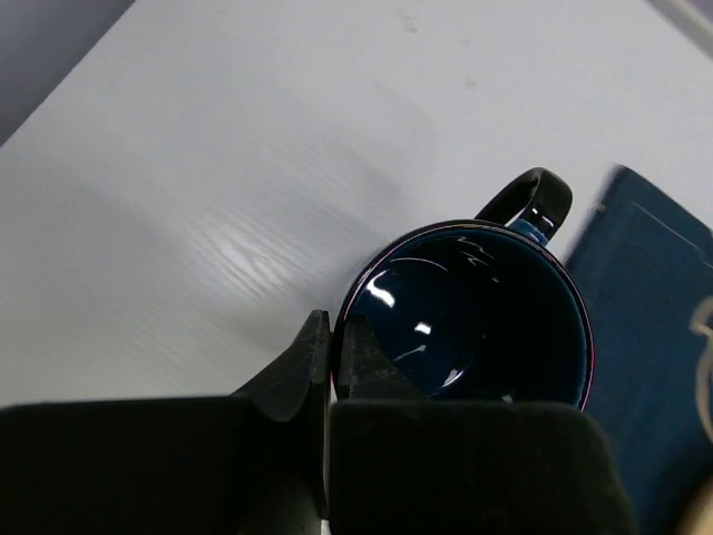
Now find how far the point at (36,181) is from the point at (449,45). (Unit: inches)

Close to 9.5 inches.

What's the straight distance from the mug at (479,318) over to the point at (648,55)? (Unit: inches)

Somewhere around 9.6 inches.

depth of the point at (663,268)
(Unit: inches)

It's about 10.9 inches away.

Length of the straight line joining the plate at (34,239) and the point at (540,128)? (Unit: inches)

There isn't a plate in this view.

